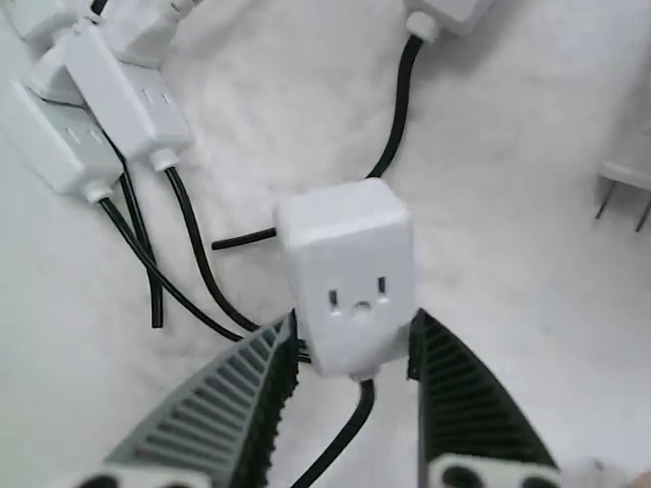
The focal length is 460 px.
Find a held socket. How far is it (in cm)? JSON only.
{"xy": [351, 290], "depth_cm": 11.7}
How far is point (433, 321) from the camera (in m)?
0.12
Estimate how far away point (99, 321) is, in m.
0.23
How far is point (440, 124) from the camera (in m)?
0.17
